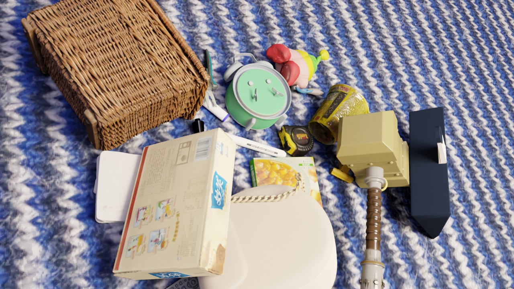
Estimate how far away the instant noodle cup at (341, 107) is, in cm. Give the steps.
Endpoints: (311, 133), (358, 91)
Actual span ≈ 13.4 cm
Apparent span = √((358 − 311)² + (133 − 91)²) = 63 px
Focal length ≈ 370 px
Distance from the camera = focal length × actual span / apparent span = 370 × 13.4 / 63 = 78.7 cm
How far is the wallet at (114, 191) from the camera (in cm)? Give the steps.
Endpoints: (119, 151), (109, 222)
Actual span ≈ 11.5 cm
Apparent span = √((119 − 109)² + (222 − 151)²) = 72 px
Distance from the camera = focal length × actual span / apparent span = 370 × 11.5 / 72 = 59.1 cm
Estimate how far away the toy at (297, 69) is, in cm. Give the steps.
Endpoints: (267, 49), (327, 59)
Actual span ≈ 13.3 cm
Apparent span = √((327 − 267)² + (59 − 49)²) = 61 px
Distance from the camera = focal length × actual span / apparent span = 370 × 13.3 / 61 = 80.7 cm
